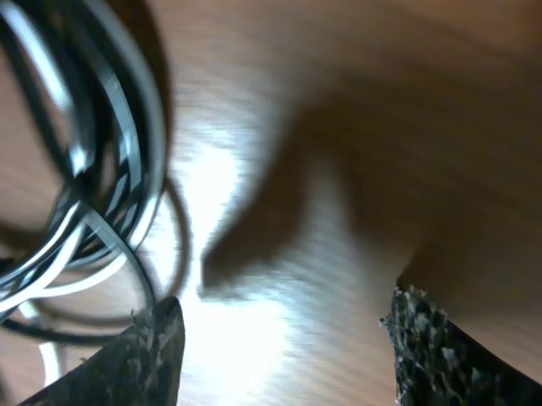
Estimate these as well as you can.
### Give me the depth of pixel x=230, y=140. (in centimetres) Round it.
Somewhere near 9 cm.

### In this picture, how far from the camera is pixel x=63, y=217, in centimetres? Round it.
Somewhere near 10 cm.

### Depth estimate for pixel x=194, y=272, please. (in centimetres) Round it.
Maybe 11 cm.

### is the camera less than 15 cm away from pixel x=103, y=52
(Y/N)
Y

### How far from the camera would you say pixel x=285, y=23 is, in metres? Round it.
0.08 m from the camera.

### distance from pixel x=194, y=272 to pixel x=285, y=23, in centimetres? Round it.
I'd say 7 cm.

